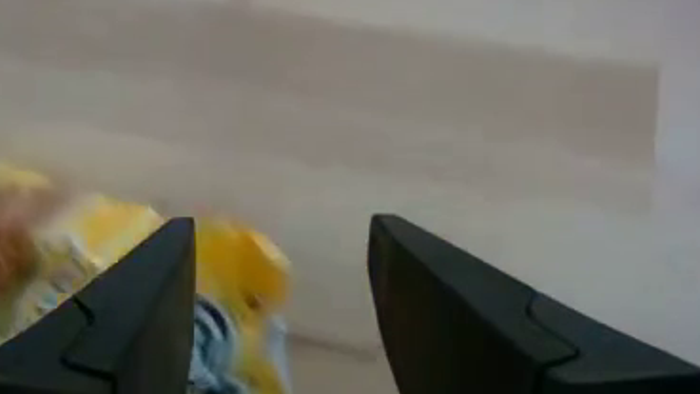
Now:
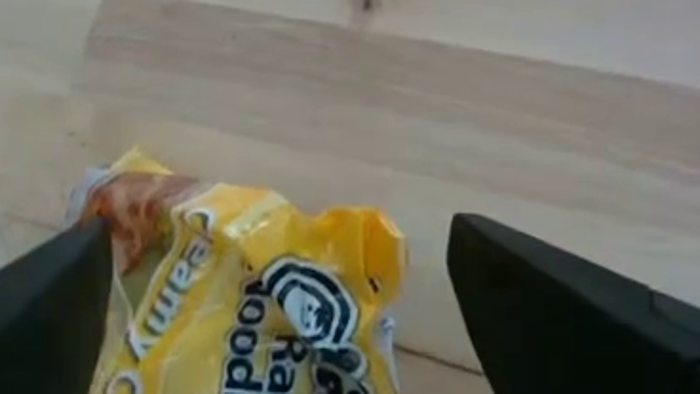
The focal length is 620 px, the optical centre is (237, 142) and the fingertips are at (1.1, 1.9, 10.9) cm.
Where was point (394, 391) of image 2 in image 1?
out of view
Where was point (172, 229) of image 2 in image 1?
[37, 254]
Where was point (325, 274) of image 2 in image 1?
[206, 300]
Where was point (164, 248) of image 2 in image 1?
[31, 273]
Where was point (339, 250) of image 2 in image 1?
[216, 273]
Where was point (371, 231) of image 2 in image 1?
[247, 253]
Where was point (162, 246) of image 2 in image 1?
[29, 271]
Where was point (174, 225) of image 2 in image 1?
[38, 250]
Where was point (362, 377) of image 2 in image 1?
out of view
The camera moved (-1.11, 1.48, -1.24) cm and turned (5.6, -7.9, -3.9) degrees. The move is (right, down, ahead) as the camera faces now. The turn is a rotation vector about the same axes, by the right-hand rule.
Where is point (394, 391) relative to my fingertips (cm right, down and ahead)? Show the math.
In image 1: out of view, so can't triangulate
Depth by eye ≈ 12.5 cm
Right of the camera = (x − centre x) × depth ÷ focal length = (394 − 237) × 12.5 ÷ 620 = 3.2 cm
Down from the camera = (y − centre y) × depth ÷ focal length = (391 − 142) × 12.5 ÷ 620 = 5.0 cm
From the fingertips = (right, down, depth) − fingertips = (3.2, 5.0, 12.5) − (1.1, 1.9, 10.9) = (2.1, 3.1, 1.6) cm
Is that point where the fingertips would close? no
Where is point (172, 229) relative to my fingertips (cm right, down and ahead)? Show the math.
In image 1: (37, 254)
Lens distortion: small
Without the rotation = (37, 254) rotated by (-5.6, 7.9, 3.9) degrees = (116, 302)
Disparity in y = 302 − 229 = 73 px
Pixels from centre = 302 − 142 = 160 px
Depth = (focal length × move down − pixels from centre × move ahead) ÷ disparity = (620 × 1.48 − 160 × (-1.24)) ÷ 73 = (917.6 − (-198.4)) ÷ 73 = 1116 ÷ 73 = 15.3 cm
Right of the camera = (x − centre x) × depth ÷ focal length = (172 − 237) × 15.3 ÷ 620 = -1.6 cm
Down from the camera = (y − centre y) × depth ÷ focal length = (229 − 142) × 15.3 ÷ 620 = 2.1 cm
From the fingertips = (right, down, depth) − fingertips = (-1.6, 2.1, 15.3) − (1.1, 1.9, 10.9) = (-2.7, 0.2, 4.4) cm
Is that point where the fingertips would close? no
